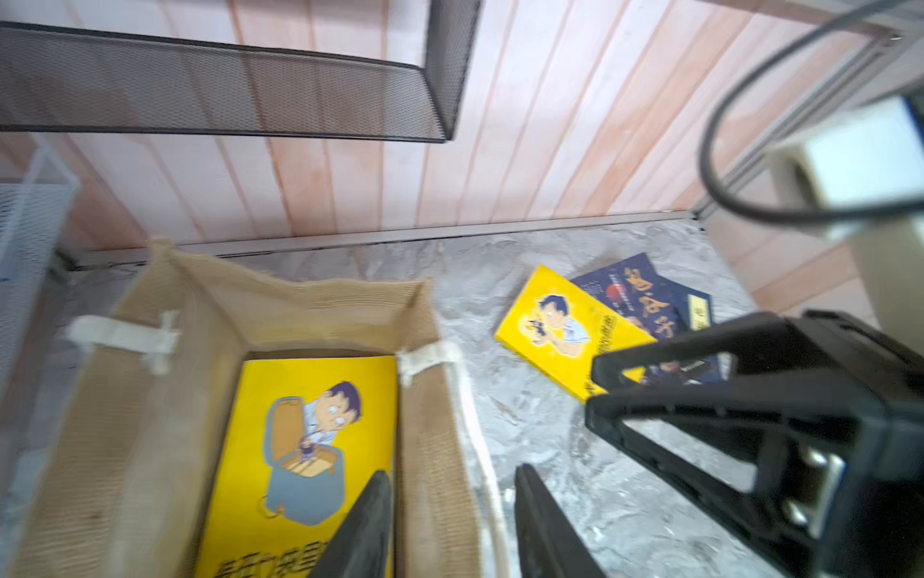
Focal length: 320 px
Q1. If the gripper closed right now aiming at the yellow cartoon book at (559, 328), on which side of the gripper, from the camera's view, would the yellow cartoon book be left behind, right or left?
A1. Right.

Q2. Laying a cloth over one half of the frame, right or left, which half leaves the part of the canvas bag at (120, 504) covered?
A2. Left.

